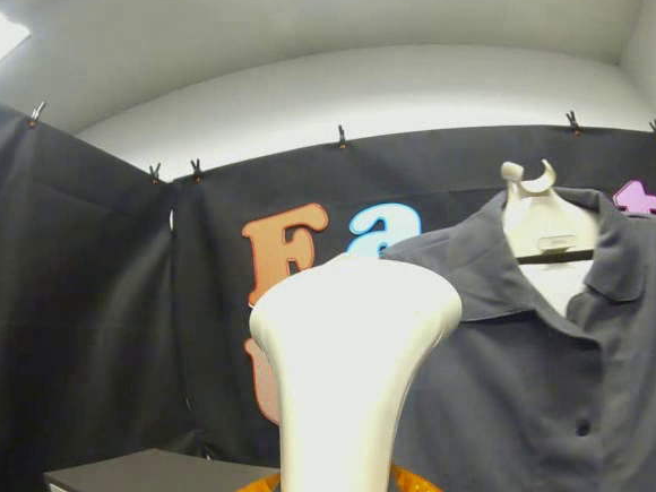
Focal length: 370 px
Between the spot at (x=606, y=171) and the pale garment steamer located at (x=345, y=393), how far is it?
=> Somewhere around 49.7 inches.
From the camera's point of view, which is nearer: the spot at (x=606, y=171) or the dark grey button-up shirt located at (x=594, y=393)?
=> The dark grey button-up shirt located at (x=594, y=393), I think.
How far does the pale garment steamer located at (x=345, y=393) lie from the point of view of this shot?
=> It's 4.3 inches away.
